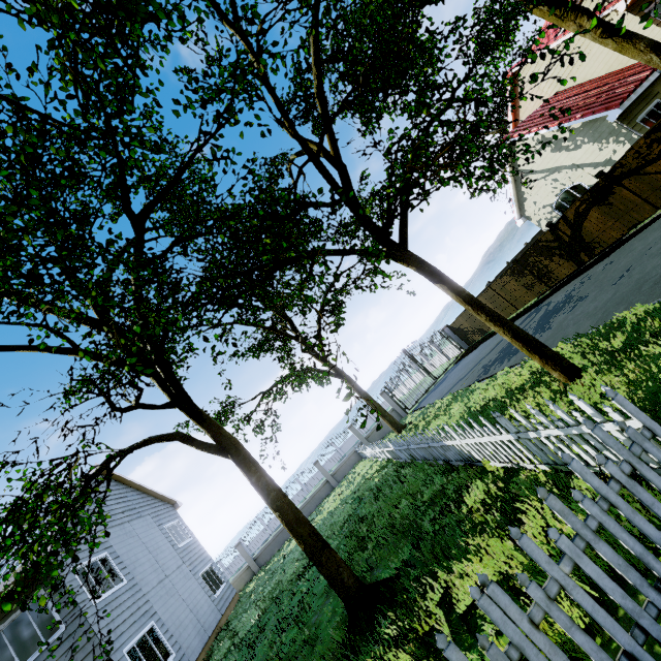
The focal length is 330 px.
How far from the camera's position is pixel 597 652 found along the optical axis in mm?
2221

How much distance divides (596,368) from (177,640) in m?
16.2

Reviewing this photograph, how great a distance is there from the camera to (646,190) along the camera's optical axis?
11445 millimetres

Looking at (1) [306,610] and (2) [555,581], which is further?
(1) [306,610]

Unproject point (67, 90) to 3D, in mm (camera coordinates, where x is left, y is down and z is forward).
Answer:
(3796, -3468, 4773)

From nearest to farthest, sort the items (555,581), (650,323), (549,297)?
(555,581)
(650,323)
(549,297)

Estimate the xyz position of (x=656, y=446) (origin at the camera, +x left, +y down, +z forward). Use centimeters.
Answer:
(-268, 96, 272)

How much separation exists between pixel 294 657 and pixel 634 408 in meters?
7.32

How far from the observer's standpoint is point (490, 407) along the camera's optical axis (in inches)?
349

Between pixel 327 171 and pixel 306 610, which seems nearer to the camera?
pixel 327 171

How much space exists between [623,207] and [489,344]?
878cm

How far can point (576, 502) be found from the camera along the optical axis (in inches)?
147

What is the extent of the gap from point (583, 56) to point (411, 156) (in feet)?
6.99

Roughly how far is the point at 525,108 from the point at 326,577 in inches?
1003

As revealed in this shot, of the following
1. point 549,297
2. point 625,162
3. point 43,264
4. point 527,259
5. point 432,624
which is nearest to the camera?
point 43,264

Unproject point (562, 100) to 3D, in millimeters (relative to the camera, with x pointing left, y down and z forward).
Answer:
(-11806, -11701, 16828)

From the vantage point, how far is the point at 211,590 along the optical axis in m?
16.6

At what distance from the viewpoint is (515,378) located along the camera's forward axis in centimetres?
959

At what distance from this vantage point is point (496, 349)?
629 inches

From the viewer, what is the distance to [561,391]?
616cm

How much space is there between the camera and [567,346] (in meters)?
7.98

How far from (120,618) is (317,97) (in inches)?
639

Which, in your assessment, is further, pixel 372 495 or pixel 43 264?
pixel 372 495
